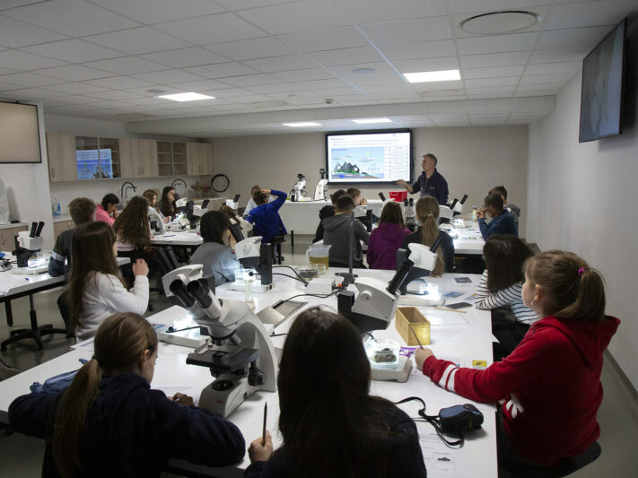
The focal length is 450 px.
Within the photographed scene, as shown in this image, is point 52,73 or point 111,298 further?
point 52,73

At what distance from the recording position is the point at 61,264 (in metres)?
3.48

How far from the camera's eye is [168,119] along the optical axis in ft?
27.3

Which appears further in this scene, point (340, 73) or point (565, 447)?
point (340, 73)

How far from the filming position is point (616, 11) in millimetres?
2846

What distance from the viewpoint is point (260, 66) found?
4238 mm

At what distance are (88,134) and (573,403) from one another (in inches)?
334

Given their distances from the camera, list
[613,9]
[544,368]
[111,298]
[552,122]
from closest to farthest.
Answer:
[544,368] < [111,298] < [613,9] < [552,122]

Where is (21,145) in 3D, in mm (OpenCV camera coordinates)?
(-3862, -1208, 5692)

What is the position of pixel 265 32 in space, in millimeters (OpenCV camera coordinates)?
(-388, -1482, 3197)

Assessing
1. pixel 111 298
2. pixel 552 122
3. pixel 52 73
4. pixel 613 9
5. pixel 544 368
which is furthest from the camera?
pixel 552 122

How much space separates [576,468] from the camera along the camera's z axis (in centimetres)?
147

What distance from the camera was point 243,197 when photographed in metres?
11.0

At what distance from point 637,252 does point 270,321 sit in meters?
2.34

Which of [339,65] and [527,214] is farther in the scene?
[527,214]

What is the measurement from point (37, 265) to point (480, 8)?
389cm

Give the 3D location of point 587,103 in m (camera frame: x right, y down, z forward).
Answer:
(2.30, -1.16, 3.89)

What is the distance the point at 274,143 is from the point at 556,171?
6.23m

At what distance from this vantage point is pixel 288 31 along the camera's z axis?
3.18 m

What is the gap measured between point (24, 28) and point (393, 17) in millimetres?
2433

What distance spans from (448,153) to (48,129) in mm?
7400

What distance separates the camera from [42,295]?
17.2 ft

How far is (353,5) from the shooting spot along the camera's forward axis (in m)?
2.69
